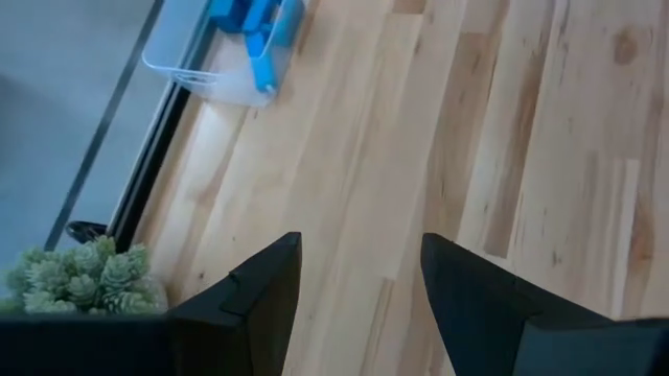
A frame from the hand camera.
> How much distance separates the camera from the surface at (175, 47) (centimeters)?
About 41.0 centimeters
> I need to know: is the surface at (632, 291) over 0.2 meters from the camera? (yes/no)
Yes
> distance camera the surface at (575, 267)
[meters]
About 0.284 meters
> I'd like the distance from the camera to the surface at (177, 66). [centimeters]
About 41.6 centimeters
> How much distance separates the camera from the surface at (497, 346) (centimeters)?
About 6.8 centimeters
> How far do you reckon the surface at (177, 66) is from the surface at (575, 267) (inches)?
About 18.7 inches
